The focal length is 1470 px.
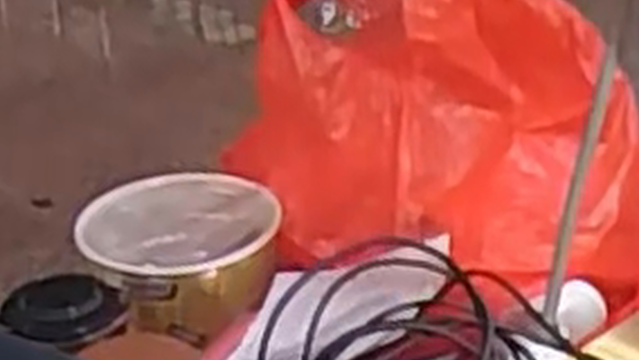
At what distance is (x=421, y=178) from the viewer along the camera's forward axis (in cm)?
103.9

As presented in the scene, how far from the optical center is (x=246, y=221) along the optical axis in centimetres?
109.9

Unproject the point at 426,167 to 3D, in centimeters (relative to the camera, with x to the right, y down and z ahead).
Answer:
(7.8, -0.9, 107.9)

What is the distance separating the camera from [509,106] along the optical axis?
107.8 centimetres

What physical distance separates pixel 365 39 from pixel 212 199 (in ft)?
0.547

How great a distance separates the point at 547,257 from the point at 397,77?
0.590 ft

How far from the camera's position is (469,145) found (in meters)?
1.085

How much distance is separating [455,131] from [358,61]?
87mm

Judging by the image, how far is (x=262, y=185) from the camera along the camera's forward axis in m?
1.106

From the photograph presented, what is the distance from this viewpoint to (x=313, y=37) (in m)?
1.075

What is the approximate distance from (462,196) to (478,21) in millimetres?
133

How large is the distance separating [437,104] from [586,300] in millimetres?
187

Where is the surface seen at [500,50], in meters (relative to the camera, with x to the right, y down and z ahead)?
(0.130, -0.093, 1.070)

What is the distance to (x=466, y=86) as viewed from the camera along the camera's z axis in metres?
1.057

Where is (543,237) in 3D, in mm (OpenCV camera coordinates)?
(148, 38, 976)

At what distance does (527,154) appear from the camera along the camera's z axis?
101.3cm

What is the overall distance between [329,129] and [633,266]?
0.761 ft

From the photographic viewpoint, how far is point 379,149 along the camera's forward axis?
1.052 meters
